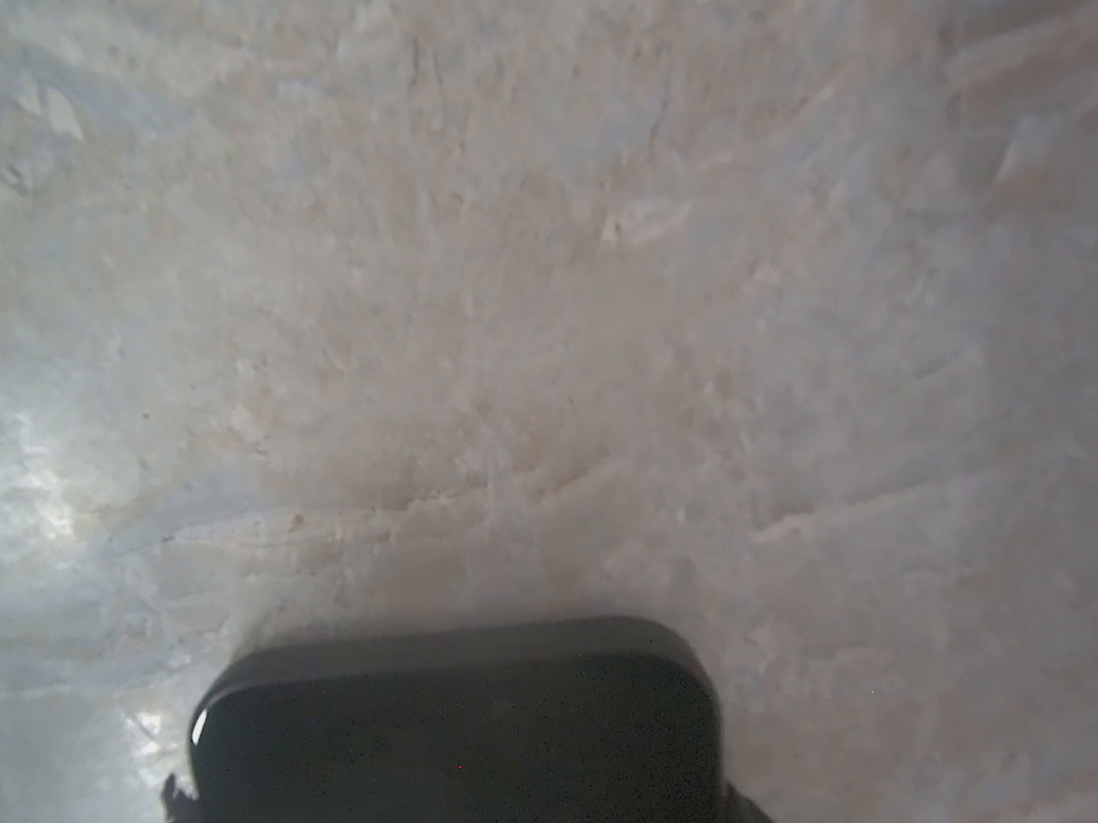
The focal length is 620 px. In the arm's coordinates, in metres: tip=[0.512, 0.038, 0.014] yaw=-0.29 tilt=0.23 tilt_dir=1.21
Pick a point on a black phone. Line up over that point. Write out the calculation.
Black phone: pixel (468, 811)
Going straight down, the gripper lands at: (477, 807)
Gap right in the image ≈ -0.001 m
Gap up in the image ≈ 0.007 m
Image right, in the arm's axes = (cos(yaw), sin(yaw)) = (cos(-0.29), sin(-0.29)) = (0.958, -0.286)
Image up, in the arm's axes = (-sin(yaw), cos(yaw)) = (0.286, 0.958)
Move = gap right × image right + gap up × image up = -0.001 × (0.958, -0.286) + 0.007 × (0.286, 0.958) = (0.001, 0.007) m
Target = tip + move = (0.512, 0.038) + (0.001, 0.007) = (0.513, 0.045) m
Distance to move = √(0.001² + 0.007²) = 0.007 m
Lined up before moving (within 0.02 m)? 0.007 < 0.02, so yes
